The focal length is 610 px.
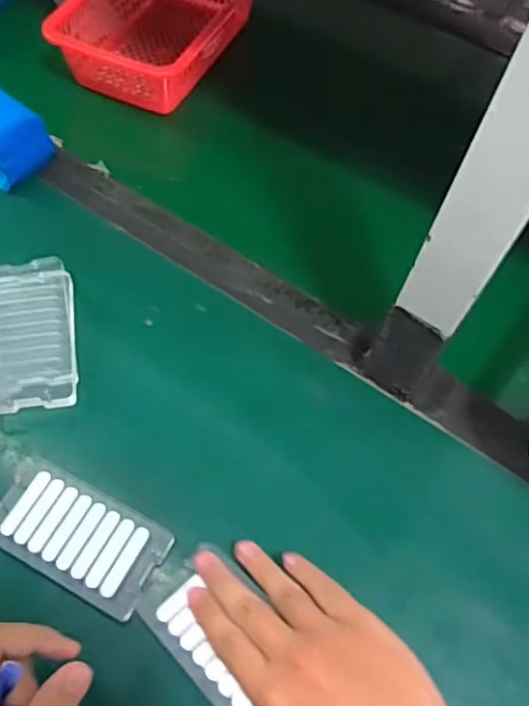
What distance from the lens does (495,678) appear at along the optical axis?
0.385m

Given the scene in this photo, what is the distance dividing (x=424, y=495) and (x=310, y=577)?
0.119m

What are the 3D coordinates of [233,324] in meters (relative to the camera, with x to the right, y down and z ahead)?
(-0.028, -0.021, 0.508)

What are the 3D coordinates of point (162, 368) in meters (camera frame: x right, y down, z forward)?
(-0.083, 0.014, 0.484)

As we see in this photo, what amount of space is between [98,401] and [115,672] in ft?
0.650

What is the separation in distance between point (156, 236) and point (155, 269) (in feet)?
0.128

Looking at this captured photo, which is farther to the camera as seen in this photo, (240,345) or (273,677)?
(240,345)

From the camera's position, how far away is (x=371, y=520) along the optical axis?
17.17 inches

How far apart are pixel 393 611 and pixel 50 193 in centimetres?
46.3

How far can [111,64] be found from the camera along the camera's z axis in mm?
627

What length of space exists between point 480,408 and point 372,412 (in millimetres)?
86

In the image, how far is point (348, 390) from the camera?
0.482 metres

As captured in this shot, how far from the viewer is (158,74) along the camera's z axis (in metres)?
0.617

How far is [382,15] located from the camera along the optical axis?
2.454 ft

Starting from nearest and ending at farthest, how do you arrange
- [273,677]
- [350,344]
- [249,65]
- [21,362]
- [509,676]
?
1. [273,677]
2. [509,676]
3. [21,362]
4. [350,344]
5. [249,65]

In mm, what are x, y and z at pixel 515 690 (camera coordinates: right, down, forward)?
(157, 214, 383)

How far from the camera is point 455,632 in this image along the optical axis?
398 millimetres

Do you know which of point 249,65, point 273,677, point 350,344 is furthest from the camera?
point 249,65

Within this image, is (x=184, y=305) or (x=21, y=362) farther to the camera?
(x=184, y=305)

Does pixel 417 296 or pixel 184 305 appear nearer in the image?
pixel 417 296

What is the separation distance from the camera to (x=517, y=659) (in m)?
0.394

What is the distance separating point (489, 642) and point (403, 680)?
118 mm

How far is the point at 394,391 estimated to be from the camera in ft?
1.559
